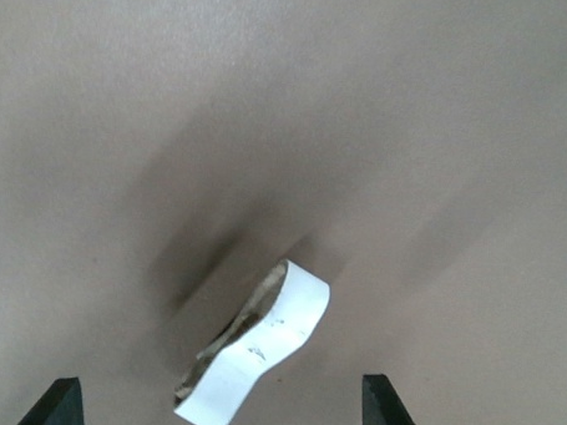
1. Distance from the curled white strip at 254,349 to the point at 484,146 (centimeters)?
11.3 centimeters.
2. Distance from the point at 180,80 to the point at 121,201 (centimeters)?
4.7 centimeters.
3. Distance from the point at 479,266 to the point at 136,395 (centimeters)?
14.6 centimeters.
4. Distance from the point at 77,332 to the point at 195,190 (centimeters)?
7.1 centimeters.
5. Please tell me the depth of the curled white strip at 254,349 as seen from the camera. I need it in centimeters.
16.8 centimeters.
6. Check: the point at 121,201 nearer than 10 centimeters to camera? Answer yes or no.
No.
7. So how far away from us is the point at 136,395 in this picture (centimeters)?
18.9 centimeters.
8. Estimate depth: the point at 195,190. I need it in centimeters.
17.1 centimeters.
